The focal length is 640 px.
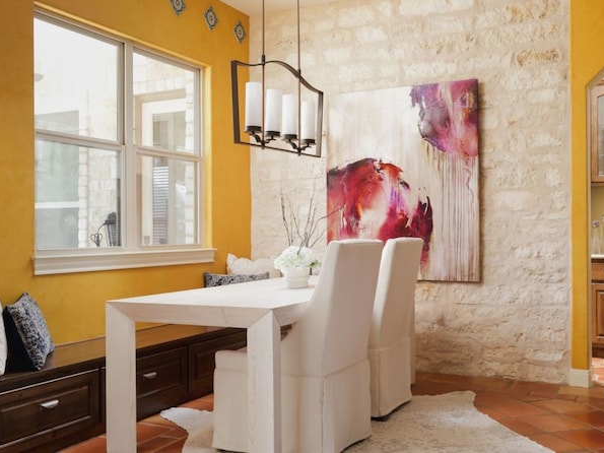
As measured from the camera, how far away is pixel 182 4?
16.4 feet

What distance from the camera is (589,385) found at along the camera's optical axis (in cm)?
445

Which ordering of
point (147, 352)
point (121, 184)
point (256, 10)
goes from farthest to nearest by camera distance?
point (256, 10) → point (121, 184) → point (147, 352)

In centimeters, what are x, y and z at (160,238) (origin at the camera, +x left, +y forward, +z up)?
(107, 486, -9)

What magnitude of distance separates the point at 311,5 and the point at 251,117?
2.69m

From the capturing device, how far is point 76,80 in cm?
415

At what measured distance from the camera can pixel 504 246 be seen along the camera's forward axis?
474cm

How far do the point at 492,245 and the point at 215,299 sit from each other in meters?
2.47

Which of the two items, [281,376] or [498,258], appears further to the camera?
[498,258]

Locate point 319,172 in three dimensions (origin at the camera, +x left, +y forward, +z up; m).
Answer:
(-0.15, 5.51, 0.47)

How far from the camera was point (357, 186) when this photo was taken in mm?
5231

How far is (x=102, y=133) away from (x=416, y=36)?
2.53 metres

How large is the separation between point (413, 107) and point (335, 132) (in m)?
0.70

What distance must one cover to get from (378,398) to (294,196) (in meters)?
2.37

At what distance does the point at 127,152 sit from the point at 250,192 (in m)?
1.52

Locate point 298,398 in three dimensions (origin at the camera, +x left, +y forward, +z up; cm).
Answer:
(1, 303, -81)

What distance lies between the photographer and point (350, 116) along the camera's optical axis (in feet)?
17.3

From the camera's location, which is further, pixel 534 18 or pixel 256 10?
pixel 256 10

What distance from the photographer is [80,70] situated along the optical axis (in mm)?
4186

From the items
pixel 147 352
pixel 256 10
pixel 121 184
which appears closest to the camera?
pixel 147 352

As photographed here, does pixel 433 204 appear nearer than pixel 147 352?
No

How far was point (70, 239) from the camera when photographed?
4050 millimetres

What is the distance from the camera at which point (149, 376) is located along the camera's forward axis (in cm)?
381
